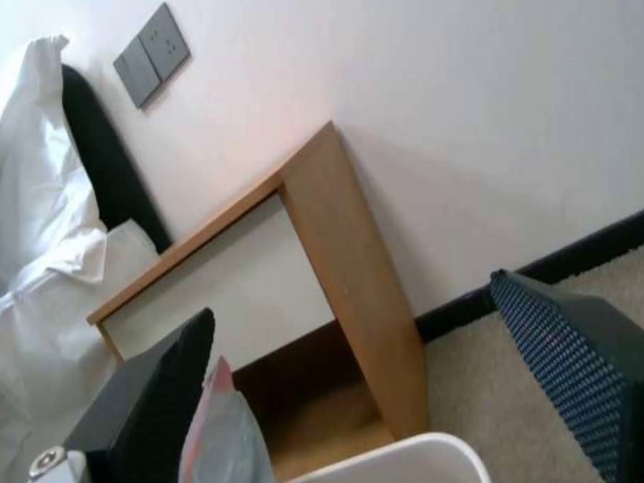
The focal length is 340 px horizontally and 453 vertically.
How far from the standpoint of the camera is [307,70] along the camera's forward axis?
0.686 metres

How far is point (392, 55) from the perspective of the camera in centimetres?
63.8

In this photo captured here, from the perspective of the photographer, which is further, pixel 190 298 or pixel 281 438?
pixel 281 438

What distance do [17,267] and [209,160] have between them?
15.26 inches

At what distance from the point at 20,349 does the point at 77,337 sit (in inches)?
2.93

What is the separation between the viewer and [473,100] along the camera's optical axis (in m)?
0.628

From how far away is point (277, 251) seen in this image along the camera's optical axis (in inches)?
17.47

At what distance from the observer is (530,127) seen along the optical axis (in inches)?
24.34

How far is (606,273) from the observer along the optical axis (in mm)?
638

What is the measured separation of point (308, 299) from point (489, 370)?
17.07 inches

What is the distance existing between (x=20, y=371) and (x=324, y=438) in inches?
19.20

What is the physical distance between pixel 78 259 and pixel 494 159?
795 mm

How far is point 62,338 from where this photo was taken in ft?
1.897

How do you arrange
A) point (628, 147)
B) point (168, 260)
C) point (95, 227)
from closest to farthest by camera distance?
point (168, 260) < point (628, 147) < point (95, 227)

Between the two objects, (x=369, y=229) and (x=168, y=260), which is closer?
(x=168, y=260)

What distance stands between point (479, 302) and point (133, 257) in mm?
767

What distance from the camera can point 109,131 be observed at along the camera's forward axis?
32.02 inches

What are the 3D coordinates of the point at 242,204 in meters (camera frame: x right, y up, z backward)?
(-0.093, 0.033, -0.409)

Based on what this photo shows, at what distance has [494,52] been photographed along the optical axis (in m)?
0.596

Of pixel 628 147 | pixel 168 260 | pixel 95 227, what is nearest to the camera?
pixel 168 260

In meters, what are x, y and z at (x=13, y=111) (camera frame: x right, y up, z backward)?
(-0.614, 0.194, -0.692)

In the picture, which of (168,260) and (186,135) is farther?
(186,135)

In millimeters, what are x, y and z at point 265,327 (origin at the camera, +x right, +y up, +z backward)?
(-79, -91, -483)
